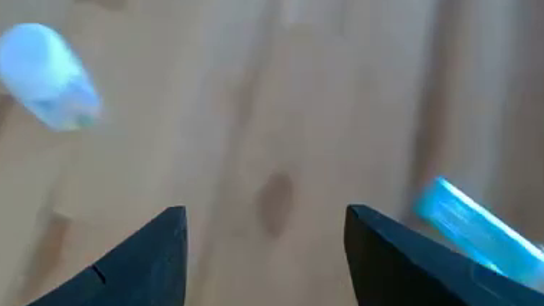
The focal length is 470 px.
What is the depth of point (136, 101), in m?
0.26
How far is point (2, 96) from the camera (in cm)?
26.4
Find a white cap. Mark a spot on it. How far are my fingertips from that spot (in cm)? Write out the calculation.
Where the fingertips would meet: pixel (274, 224), depth ≈ 10.9 cm
White cap: pixel (36, 62), depth ≈ 20.3 cm
Forward = object depth − fingertip depth = 20.3 − 10.9 = 9.4 cm
Right of the fingertips ≈ -9.5 cm
Down from the fingertips ≈ -5.5 cm
Distance = √(forward² + right² + down²) = √(9.4² + (-9.5)² + (-5.5)²) = 14.5 cm
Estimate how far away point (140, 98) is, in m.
0.26
